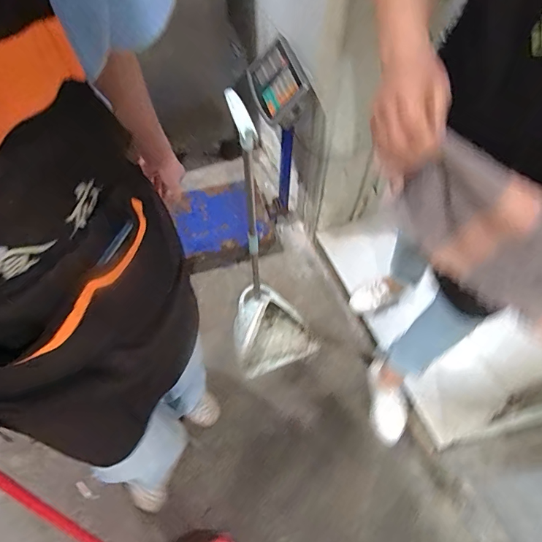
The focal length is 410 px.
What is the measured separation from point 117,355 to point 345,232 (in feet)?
3.660

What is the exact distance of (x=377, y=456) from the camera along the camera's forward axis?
3.785ft

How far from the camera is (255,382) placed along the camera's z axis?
1.278 meters

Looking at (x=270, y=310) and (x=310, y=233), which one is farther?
(x=310, y=233)

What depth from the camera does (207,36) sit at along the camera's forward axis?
1532 millimetres

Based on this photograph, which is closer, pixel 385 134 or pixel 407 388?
pixel 385 134

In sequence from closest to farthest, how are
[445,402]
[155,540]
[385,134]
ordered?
1. [385,134]
2. [155,540]
3. [445,402]

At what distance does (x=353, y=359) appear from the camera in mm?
1327

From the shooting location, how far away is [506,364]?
117.7cm

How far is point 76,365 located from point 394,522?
0.994 meters

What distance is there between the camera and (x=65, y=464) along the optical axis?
3.895 feet

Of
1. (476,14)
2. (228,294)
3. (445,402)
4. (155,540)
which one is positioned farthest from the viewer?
(228,294)

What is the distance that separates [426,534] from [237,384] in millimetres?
650

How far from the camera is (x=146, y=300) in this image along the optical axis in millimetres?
564

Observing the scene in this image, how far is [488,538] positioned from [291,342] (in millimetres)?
738

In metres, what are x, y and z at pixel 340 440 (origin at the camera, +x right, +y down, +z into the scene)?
(0.203, 0.493, 1.184)

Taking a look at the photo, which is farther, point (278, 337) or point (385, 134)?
point (278, 337)

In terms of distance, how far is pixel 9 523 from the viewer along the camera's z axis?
1.134 metres

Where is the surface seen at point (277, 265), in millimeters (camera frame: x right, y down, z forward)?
(27, -22, 1601)

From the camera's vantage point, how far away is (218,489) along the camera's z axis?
1.151m

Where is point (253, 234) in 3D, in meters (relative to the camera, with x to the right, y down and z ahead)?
(-0.045, -0.092, 1.032)

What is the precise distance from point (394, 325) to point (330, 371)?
1.030 feet

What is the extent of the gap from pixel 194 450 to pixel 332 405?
1.403 feet
